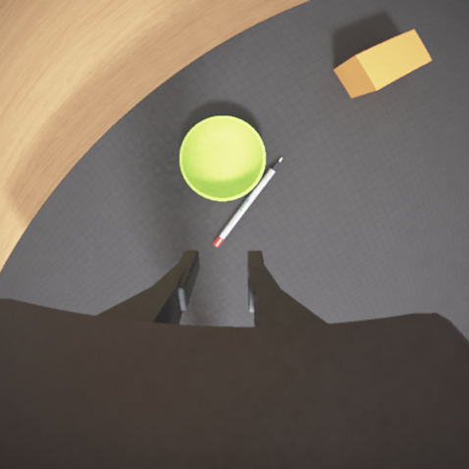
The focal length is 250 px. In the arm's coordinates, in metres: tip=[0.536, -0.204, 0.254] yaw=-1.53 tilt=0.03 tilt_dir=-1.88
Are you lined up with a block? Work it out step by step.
Block: at (382, 63)
Where the gripper would land: (231, 187)
Error right in the picture: about 0.167 m
Error up in the picture: about 0.160 m
Picture right, in the arm's axes = (cos(yaw), sin(yaw)) = (cos(-1.53), sin(-1.53)) = (0.041, -0.999)
Picture up, in the arm's axes = (-sin(yaw), cos(yaw)) = (0.999, 0.041)
Move = error right * picture right + error up * picture up = 0.167 * (0.041, -0.999) + 0.160 * (0.999, 0.041) = (0.167, -0.160) m
Target = tip + move = (0.536, -0.204) + (0.167, -0.160) = (0.703, -0.364) m
Length of the move = sqrt(0.167^2 + (-0.160)^2) = 0.231 m
Lined up (within 0.02 m)? 0.231 >= 0.02, so no
